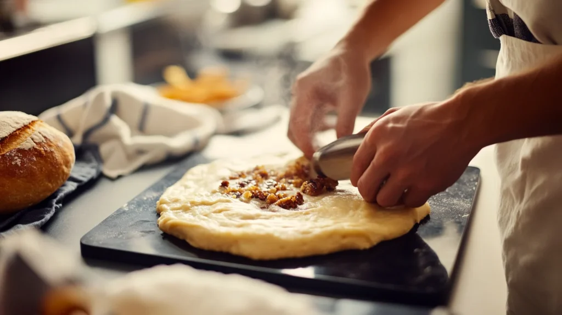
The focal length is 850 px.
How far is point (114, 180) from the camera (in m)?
1.092
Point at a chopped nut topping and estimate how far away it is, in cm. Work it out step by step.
Pixel: (277, 185)
Endpoints: (219, 188), (337, 184)
Size in pixels = sqrt((337 - 219)^2 + (188 - 184)^2) = 118 px
Physical size ≈ 13.9 cm
Distance from the camera = focal length * physical size / size in pixels = 850 * 13.9 / 118 = 100.1 cm
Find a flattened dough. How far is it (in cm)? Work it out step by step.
Pixel: (276, 222)
Endpoints: (157, 207), (417, 222)
Size in pixels = sqrt((417 - 157)^2 + (222 - 207)^2) = 260 px
Physical size ≈ 27.6 cm
Distance from the camera = focal length * physical size / size in pixels = 850 * 27.6 / 260 = 90.2 cm
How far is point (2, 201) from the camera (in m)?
0.925
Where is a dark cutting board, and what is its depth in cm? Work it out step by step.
Pixel: (319, 274)
Endpoints: (80, 241), (457, 258)
Size in pixels = sqrt((457 - 80)^2 + (258 - 241)^2) = 377 px
Physical size ≈ 37.9 cm
Distance from the camera = focal length * physical size / size in pixels = 850 * 37.9 / 377 = 85.5 cm
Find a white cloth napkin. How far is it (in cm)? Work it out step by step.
Pixel: (147, 125)
Endpoints: (41, 118), (279, 118)
Size in pixels = 279 - 41 = 238 px
Physical size ≈ 33.4 cm
Distance from the camera = focal length * physical size / size in pixels = 850 * 33.4 / 238 = 119.3 cm
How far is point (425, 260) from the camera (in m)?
0.836
